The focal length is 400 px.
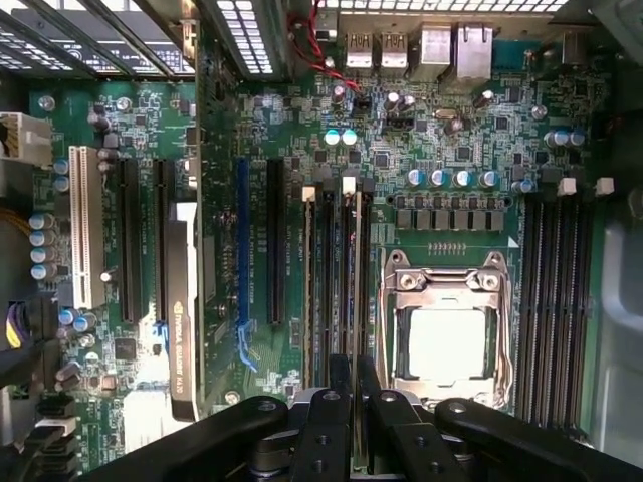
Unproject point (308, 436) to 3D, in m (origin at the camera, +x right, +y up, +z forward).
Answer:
(-0.003, -0.042, 0.086)

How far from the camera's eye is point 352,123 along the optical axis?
217mm

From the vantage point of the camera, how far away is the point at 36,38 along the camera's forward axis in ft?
0.543

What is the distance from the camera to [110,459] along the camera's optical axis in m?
0.229

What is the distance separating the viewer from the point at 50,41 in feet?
0.551

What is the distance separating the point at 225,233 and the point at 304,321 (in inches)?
2.77

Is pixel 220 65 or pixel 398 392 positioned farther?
pixel 220 65

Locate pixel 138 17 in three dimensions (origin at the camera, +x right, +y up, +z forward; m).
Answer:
(-0.069, 0.086, 0.147)

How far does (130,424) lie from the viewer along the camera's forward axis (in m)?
0.219

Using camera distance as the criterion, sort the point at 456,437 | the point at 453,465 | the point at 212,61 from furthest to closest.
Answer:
the point at 212,61, the point at 456,437, the point at 453,465

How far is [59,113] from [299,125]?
0.132 metres

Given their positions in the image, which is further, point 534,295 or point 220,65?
point 534,295

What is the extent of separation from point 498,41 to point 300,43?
102 millimetres

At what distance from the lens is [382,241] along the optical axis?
221 mm

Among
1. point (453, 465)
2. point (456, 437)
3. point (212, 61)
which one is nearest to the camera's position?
point (453, 465)

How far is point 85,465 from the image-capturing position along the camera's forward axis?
0.230 meters

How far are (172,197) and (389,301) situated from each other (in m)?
0.133

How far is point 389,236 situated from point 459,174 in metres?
0.050

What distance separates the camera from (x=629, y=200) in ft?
0.676

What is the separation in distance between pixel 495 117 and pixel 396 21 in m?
0.078

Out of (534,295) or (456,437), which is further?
(534,295)

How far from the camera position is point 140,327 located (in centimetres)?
22.4

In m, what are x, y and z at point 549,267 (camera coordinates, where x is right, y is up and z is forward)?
(0.128, -0.012, 0.220)
